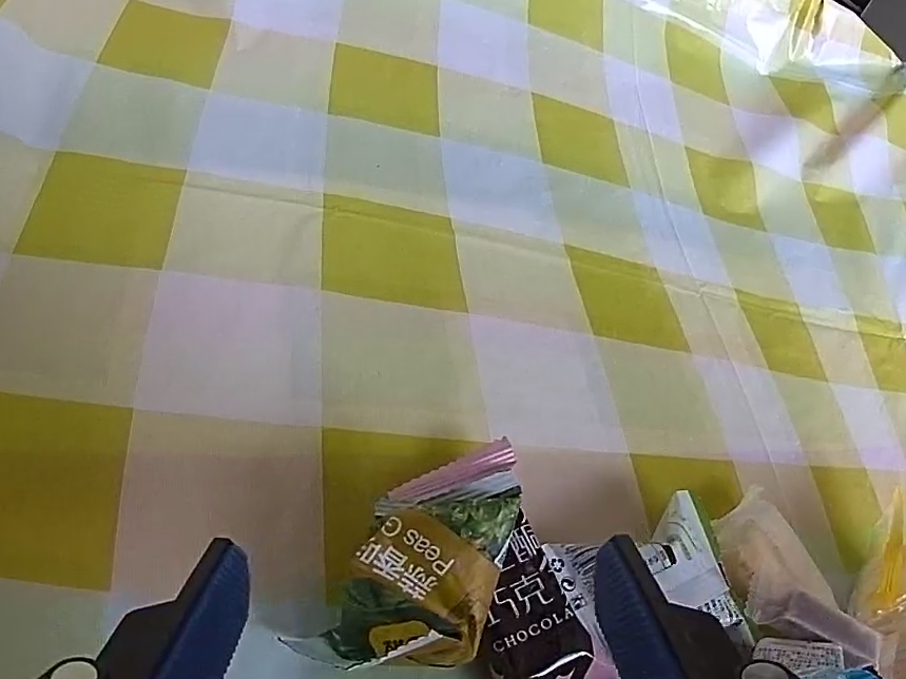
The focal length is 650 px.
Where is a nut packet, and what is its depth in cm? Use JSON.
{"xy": [424, 568], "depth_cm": 14.4}
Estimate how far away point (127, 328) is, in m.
0.191
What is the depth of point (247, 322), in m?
0.209
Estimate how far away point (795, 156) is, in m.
0.403
